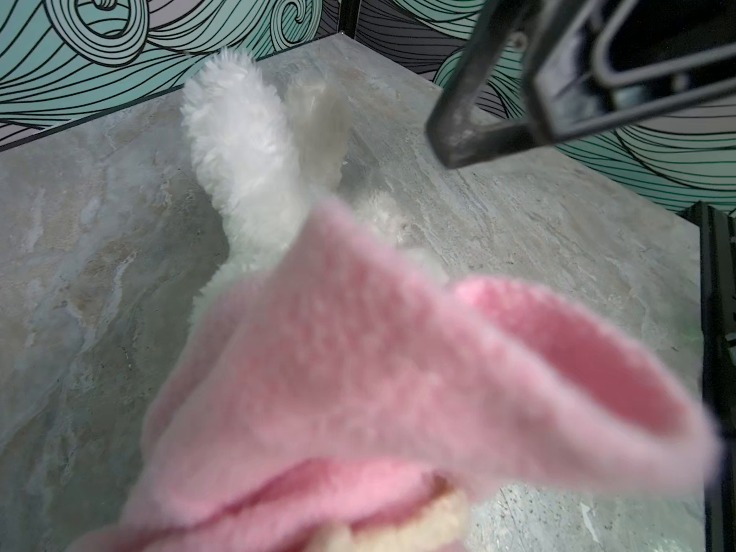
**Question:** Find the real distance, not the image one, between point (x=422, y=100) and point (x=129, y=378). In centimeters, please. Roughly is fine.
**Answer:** 56

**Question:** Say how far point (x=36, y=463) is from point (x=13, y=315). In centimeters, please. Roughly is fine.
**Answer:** 11

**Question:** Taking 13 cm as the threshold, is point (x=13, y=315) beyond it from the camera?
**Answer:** Yes

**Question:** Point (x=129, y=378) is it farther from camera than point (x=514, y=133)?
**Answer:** Yes

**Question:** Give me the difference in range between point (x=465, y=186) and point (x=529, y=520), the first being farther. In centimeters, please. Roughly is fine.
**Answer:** 21

